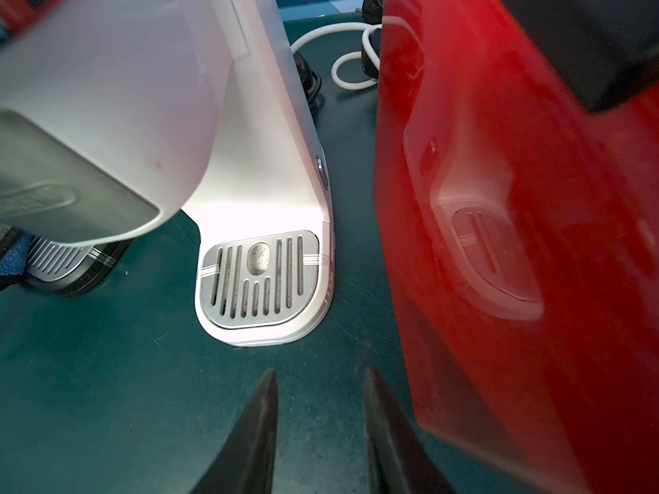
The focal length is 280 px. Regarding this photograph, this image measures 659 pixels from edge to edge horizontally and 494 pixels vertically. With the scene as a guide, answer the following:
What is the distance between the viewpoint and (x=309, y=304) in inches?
8.39

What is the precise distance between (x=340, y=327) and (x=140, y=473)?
0.574ft

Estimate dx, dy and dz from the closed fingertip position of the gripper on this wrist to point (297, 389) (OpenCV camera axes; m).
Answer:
(-0.018, 0.049, 0.108)

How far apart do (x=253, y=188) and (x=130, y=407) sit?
193mm

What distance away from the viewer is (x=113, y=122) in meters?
0.071

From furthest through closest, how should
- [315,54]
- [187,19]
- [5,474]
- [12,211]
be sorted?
[315,54] > [5,474] > [187,19] > [12,211]

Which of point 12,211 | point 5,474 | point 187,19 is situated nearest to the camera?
point 12,211

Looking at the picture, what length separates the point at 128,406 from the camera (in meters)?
0.217

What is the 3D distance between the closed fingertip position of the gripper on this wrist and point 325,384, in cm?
11.6

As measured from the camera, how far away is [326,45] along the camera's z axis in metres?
0.391

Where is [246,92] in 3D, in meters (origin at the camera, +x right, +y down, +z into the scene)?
(-0.048, -0.082, 0.152)

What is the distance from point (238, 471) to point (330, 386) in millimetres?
148

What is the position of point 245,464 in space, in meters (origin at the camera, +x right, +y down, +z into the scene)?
(-0.020, 0.048, 0.065)

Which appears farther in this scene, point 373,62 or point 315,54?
point 315,54

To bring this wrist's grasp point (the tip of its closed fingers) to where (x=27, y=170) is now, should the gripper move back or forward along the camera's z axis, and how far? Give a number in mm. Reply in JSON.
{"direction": "back", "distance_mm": 33}

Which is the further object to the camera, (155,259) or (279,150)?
(155,259)

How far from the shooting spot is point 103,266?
0.893 feet

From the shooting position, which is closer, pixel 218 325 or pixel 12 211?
pixel 12 211

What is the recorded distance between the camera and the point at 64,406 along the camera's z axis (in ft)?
0.736

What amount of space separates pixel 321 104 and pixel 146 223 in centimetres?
30.2

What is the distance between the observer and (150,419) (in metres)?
0.210

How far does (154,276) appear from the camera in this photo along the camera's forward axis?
0.876 ft

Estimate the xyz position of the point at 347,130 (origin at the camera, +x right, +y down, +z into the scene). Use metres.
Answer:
(0.019, -0.122, 0.311)

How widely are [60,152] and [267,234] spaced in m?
0.178

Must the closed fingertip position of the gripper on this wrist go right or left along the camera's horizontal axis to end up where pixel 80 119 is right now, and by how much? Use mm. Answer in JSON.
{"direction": "left", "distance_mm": 57}

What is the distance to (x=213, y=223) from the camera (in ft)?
0.792

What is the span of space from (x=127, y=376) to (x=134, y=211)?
218 millimetres
